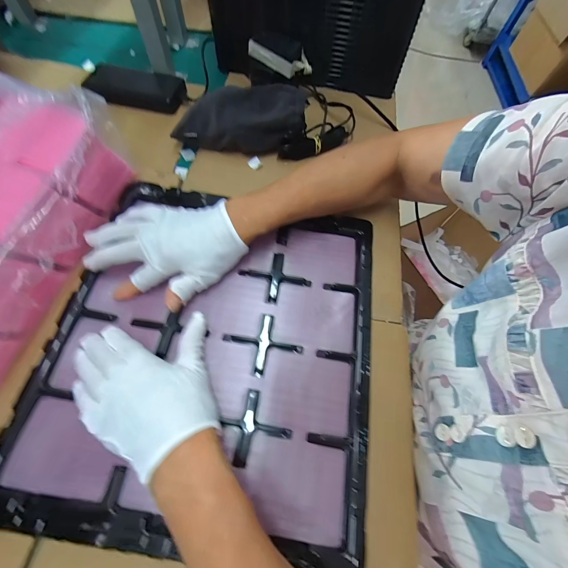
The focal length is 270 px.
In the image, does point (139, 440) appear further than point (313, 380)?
No

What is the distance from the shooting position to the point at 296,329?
310 millimetres

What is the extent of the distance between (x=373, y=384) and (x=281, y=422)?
101 millimetres

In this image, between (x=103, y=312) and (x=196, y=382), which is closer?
(x=196, y=382)

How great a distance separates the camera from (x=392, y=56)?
2.289ft

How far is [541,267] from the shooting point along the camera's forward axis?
0.20 meters

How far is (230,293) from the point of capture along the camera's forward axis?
319mm

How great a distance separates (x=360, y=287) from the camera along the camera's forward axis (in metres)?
0.33

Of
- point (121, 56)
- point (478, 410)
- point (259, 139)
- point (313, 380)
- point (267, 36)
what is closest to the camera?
point (478, 410)

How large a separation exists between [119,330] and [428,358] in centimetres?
32.0

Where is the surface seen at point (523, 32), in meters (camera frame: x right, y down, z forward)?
(1.313, -1.379, 1.482)

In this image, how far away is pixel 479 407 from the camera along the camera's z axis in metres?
0.20

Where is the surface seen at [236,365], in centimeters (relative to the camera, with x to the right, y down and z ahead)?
(-5.1, 8.7, 28.9)

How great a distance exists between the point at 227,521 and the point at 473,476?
175mm

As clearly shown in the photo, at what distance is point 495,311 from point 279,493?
24.7 cm

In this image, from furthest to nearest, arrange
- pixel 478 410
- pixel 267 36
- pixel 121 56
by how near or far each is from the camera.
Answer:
pixel 121 56 > pixel 267 36 > pixel 478 410

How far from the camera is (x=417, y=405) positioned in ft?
0.91

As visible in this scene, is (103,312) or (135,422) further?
(103,312)

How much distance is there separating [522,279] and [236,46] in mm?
754

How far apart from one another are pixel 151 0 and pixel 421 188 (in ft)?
1.62

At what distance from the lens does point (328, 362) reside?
0.966 feet

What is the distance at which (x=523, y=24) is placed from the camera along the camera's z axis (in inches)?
60.26

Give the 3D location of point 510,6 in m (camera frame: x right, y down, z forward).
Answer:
(1.337, -1.639, 1.593)
